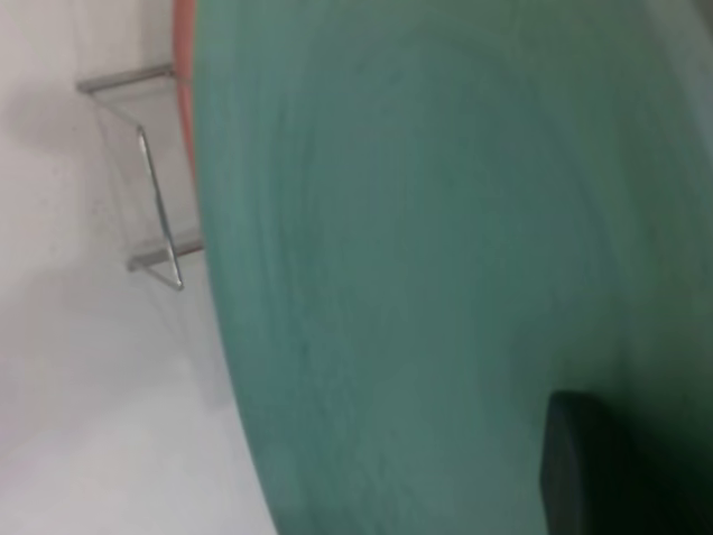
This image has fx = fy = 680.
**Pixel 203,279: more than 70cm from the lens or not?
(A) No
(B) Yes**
A

